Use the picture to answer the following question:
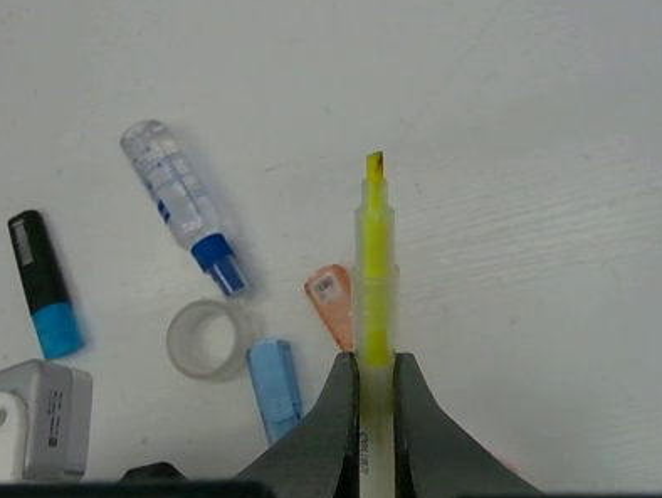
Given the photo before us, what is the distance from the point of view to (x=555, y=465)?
14.13 inches

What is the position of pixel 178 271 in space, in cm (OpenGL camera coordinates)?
(-10.0, -1.5, -44.6)

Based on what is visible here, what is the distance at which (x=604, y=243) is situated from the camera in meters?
0.369

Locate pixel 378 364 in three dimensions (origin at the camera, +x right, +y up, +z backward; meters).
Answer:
(0.010, -0.023, -0.132)

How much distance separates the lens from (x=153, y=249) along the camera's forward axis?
1.489 ft

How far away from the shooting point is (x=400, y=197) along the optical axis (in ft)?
1.342

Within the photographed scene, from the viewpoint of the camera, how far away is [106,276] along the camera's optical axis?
461 millimetres

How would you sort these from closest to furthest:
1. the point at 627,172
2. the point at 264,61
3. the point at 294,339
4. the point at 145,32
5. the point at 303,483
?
the point at 303,483 → the point at 627,172 → the point at 294,339 → the point at 264,61 → the point at 145,32

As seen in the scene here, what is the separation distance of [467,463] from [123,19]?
47.8 centimetres

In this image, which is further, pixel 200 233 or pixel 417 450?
pixel 200 233

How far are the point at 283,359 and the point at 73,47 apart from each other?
0.281 metres

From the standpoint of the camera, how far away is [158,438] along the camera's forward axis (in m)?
0.433

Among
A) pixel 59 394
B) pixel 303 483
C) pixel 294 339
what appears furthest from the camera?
pixel 294 339

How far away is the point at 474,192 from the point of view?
1.298 feet

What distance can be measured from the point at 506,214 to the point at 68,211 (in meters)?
0.302

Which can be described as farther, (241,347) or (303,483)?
(241,347)

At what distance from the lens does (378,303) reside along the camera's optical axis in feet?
0.422

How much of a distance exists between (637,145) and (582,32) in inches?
3.05

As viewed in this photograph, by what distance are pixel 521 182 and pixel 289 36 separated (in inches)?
7.22

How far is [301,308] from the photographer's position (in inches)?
16.43

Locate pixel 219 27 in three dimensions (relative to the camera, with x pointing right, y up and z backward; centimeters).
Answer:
(-7.6, 15.1, -46.5)

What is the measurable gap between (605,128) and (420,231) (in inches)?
4.90
